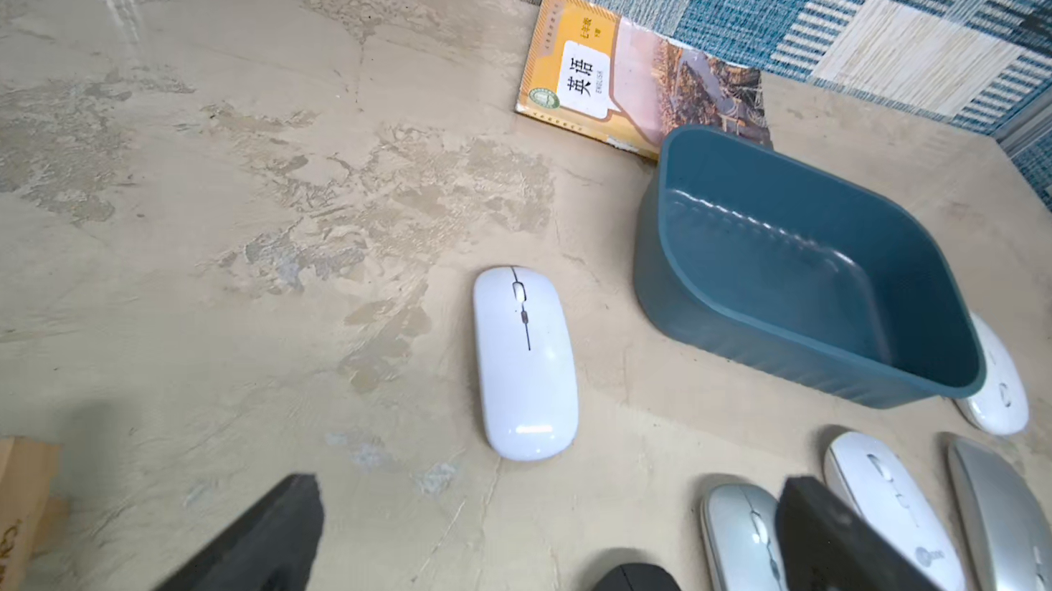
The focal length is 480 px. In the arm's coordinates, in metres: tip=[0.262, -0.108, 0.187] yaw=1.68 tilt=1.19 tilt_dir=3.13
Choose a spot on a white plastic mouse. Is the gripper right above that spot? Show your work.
White plastic mouse: pixel (995, 409)
Where the gripper would land: (442, 587)
Offset right in the picture ≈ 0.406 m
Offset up in the picture ≈ 0.114 m
Picture right, in the arm's axes = (cos(yaw), sin(yaw)) = (cos(1.68), sin(1.68)) = (-0.109, 0.994)
Picture up, in the arm's axes = (-sin(yaw), cos(yaw)) = (-0.994, -0.109)
Move = offset right × picture right + offset up × picture up = 0.406 × (-0.109, 0.994) + 0.114 × (-0.994, -0.109) = (-0.158, 0.391) m
Goal = tip + move = (0.262, -0.108) + (-0.158, 0.391) = (0.104, 0.283) m
Distance to move = √((-0.158)² + 0.391²) = 0.422 m
Lined up (within 0.02 m)? 0.422 ≥ 0.02, so no
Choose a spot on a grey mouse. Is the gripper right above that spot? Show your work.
Grey mouse: pixel (1015, 552)
Where the gripper would land: (442, 587)
Offset right in the picture ≈ 0.360 m
Offset up in the picture ≈ 0.025 m
Picture right, in the arm's axes = (cos(yaw), sin(yaw)) = (cos(1.68), sin(1.68)) = (-0.109, 0.994)
Picture up, in the arm's axes = (-sin(yaw), cos(yaw)) = (-0.994, -0.109)
Move = offset right × picture right + offset up × picture up = 0.360 × (-0.109, 0.994) + 0.025 × (-0.994, -0.109) = (-0.064, 0.355) m
Goal = tip + move = (0.262, -0.108) + (-0.064, 0.355) = (0.198, 0.247) m
Distance to move = √((-0.064)² + 0.355²) = 0.361 m
Lined up (within 0.02 m)? 0.361 ≥ 0.02, so no
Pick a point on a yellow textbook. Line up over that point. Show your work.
Yellow textbook: pixel (617, 84)
Where the gripper would land: (442, 587)
Offset right in the picture ≈ 0.109 m
Offset up in the picture ≈ 0.377 m
Picture right, in the arm's axes = (cos(yaw), sin(yaw)) = (cos(1.68), sin(1.68)) = (-0.109, 0.994)
Picture up, in the arm's axes = (-sin(yaw), cos(yaw)) = (-0.994, -0.109)
Move = offset right × picture right + offset up × picture up = 0.109 × (-0.109, 0.994) + 0.377 × (-0.994, -0.109) = (-0.387, 0.067) m
Goal = tip + move = (0.262, -0.108) + (-0.387, 0.067) = (-0.125, -0.041) m
Distance to move = √((-0.387)² + 0.067²) = 0.393 m
Lined up before the move (within 0.02 m)? 0.393 ≥ 0.02, so no
